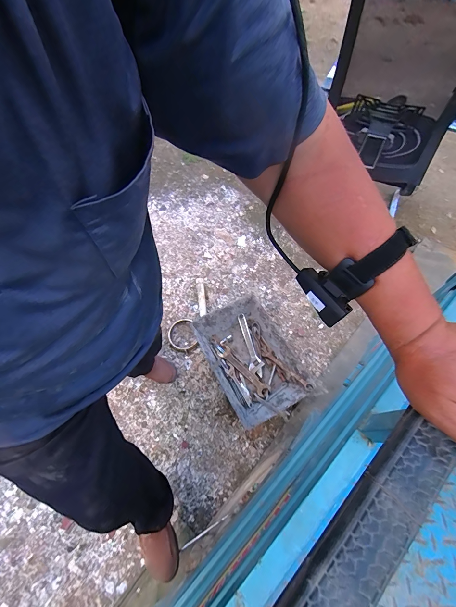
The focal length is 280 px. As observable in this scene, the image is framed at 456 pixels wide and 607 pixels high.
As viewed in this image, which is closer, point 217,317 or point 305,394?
point 305,394

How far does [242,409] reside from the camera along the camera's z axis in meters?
1.070

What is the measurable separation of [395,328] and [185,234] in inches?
55.53

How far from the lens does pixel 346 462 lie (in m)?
0.346

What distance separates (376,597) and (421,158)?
1.318 metres

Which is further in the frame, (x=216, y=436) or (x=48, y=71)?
(x=216, y=436)

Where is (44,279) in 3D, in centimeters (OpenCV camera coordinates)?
(-12.4, -1.6, 19.2)

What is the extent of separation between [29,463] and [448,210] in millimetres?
1927

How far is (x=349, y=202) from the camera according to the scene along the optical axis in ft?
0.804

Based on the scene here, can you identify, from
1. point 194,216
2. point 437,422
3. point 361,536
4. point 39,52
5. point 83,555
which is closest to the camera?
point 39,52

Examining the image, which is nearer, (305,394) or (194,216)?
(305,394)

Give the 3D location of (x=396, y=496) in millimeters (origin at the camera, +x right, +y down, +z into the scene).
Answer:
(131, 150, 216)

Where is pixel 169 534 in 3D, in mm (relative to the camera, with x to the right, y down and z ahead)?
(-165, 659, 800)

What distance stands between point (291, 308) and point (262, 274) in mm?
233

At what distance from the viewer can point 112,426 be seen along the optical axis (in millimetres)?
515

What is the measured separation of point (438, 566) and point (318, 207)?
66.2 centimetres

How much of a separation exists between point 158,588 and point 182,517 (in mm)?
185

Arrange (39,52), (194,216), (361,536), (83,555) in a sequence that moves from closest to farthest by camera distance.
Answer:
1. (39,52)
2. (361,536)
3. (83,555)
4. (194,216)

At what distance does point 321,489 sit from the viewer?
0.333 metres

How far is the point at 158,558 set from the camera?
75.3 cm

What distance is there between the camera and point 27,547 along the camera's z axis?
3.046 feet

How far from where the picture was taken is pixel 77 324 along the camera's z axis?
0.256 m

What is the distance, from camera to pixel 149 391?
3.771 ft
